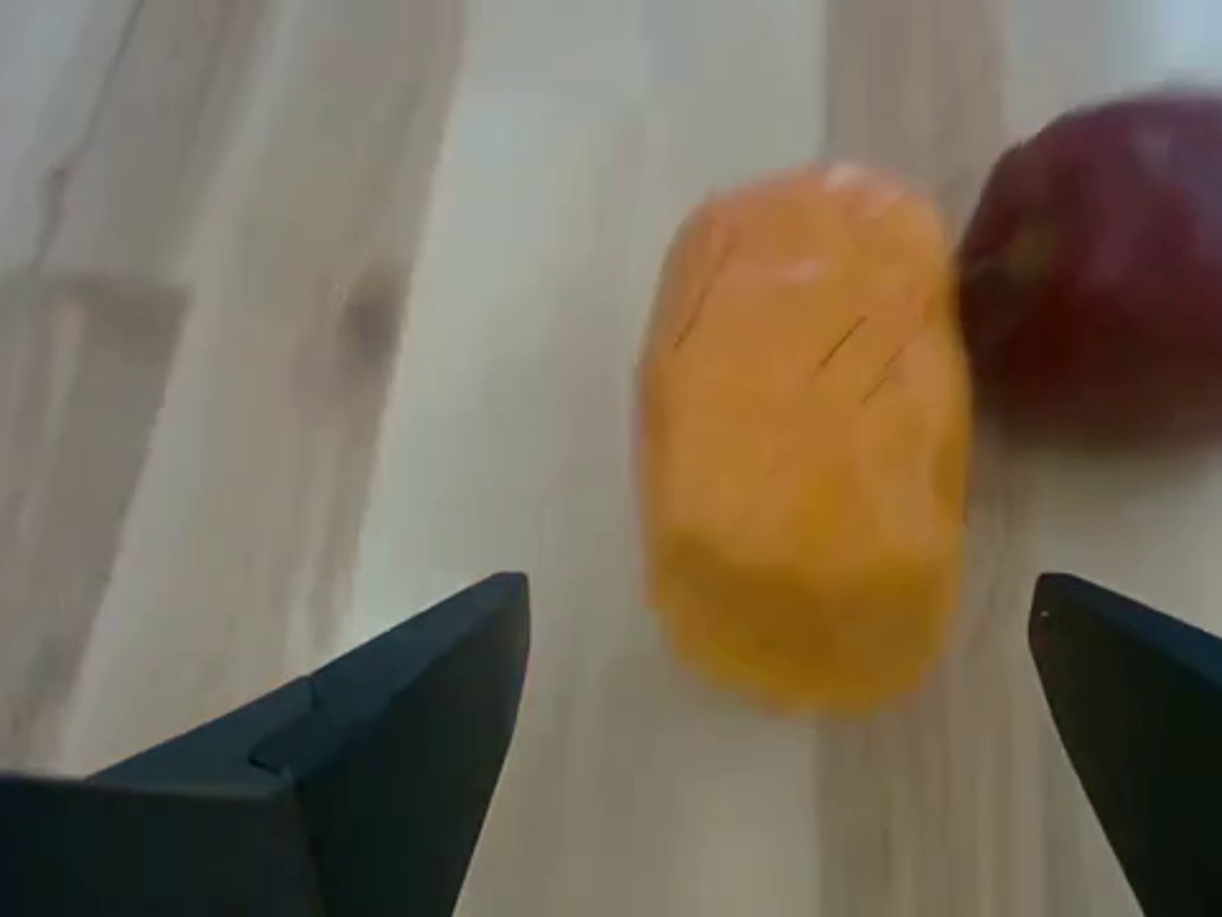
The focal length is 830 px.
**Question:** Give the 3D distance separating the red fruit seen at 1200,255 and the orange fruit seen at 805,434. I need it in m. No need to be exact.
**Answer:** Looks like 0.07 meters.

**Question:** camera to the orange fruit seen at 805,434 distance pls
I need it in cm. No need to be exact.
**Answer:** 12 centimeters, roughly.

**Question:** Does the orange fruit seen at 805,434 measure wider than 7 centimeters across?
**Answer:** nope

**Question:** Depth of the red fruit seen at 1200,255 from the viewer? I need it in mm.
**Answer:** The depth is 127 millimeters.

